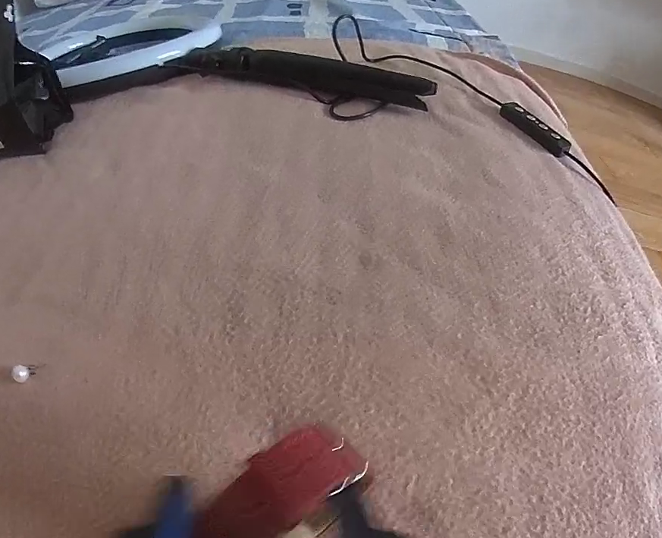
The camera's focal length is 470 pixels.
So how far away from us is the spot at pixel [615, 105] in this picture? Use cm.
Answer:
136.7 centimeters.
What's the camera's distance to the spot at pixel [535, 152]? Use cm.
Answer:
35.2 centimeters.
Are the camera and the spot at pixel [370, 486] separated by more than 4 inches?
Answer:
Yes.
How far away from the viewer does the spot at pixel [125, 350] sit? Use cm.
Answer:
19.8 centimeters.
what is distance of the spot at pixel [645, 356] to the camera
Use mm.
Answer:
220 millimeters.
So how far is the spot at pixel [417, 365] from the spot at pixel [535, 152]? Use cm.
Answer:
24.4 centimeters.
